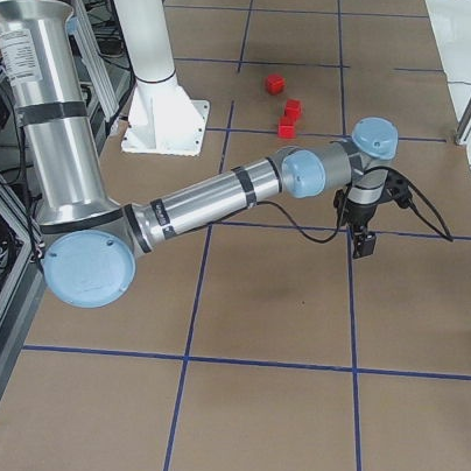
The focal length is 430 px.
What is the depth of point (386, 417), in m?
0.949
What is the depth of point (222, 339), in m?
1.049
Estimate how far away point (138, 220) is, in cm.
74.8
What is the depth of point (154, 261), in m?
1.178
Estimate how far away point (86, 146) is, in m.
0.597
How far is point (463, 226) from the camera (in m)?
1.249
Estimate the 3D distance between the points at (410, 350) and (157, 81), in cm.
102.0
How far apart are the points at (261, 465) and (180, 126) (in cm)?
103.1
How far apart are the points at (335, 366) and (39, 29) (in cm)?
85.8
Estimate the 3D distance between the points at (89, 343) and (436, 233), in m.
0.973
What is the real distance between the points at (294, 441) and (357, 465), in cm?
13.7
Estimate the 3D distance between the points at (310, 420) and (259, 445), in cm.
12.3
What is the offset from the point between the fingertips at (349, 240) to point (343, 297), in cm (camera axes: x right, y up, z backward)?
1.1, -14.9, -13.8
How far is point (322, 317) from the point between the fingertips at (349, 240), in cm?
22.7
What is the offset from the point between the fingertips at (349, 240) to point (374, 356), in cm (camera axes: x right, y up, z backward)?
7.1, -27.6, -5.0
